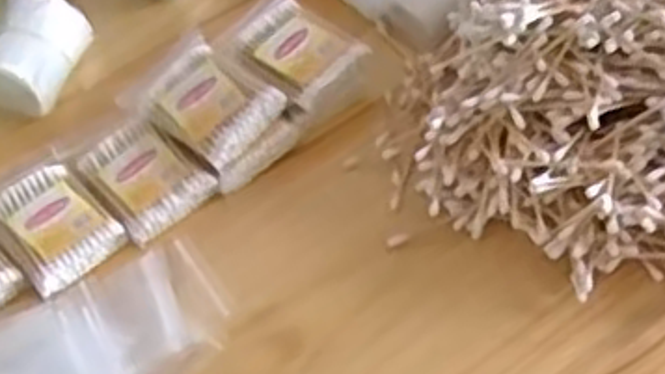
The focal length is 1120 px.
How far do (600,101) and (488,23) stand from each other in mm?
76

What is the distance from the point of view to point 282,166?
66.8 centimetres

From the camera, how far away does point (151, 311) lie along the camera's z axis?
61.0 cm

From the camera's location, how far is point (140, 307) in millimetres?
612

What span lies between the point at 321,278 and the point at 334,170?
7.5cm

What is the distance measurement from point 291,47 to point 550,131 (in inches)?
6.70

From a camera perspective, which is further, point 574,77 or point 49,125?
point 49,125

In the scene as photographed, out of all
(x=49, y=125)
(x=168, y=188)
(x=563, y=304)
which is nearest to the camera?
(x=563, y=304)

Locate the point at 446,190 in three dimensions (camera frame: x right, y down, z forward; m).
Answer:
(0.063, 0.002, 0.620)

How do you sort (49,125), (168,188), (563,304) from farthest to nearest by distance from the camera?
(49,125)
(168,188)
(563,304)

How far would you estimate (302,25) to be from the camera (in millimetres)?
693

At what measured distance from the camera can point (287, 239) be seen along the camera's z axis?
635mm

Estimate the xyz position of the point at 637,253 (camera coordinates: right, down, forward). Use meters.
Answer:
(0.163, 0.036, 0.592)

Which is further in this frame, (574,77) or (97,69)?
(97,69)

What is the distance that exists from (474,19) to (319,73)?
10.2cm

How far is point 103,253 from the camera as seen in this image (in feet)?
2.091

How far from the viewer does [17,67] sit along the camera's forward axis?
70.0cm

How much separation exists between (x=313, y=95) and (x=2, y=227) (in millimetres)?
190

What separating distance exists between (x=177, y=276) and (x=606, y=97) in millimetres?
250

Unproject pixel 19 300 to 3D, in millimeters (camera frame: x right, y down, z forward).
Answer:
(-167, 60, 627)

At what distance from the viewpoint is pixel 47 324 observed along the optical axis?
61.0cm

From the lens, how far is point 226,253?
63.0 cm

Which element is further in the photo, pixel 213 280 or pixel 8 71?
pixel 8 71
